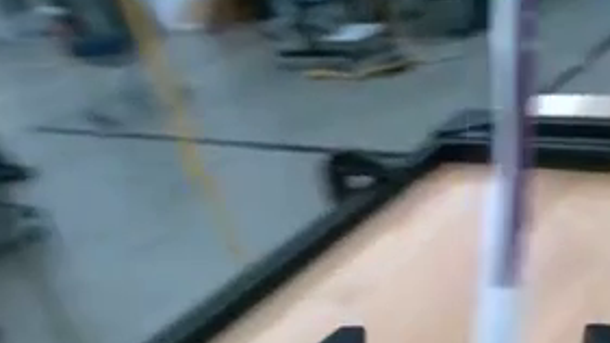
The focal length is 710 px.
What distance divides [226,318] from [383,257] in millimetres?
117

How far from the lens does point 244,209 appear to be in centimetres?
286.2

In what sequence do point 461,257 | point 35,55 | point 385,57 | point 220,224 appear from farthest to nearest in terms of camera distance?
point 35,55
point 385,57
point 220,224
point 461,257

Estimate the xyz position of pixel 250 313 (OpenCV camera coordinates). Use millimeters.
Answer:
(-35, 96, 476)

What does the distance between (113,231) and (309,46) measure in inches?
92.63

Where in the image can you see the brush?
(498, 220)

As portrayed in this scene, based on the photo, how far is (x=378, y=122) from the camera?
3.422m

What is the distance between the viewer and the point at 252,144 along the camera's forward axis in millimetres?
3636

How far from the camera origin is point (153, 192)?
3.339 metres

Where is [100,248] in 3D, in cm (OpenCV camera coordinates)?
(-78.9, 30.9, 288.7)

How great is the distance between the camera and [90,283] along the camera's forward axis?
260.5 centimetres

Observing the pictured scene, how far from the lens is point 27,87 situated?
5557 millimetres

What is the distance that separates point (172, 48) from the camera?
19.868 feet

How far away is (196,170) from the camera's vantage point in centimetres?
348.2

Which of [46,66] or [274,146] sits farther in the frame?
[46,66]

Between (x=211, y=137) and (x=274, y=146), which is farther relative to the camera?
(x=211, y=137)

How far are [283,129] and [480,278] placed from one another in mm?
3304

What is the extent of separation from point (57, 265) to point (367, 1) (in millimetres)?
2802
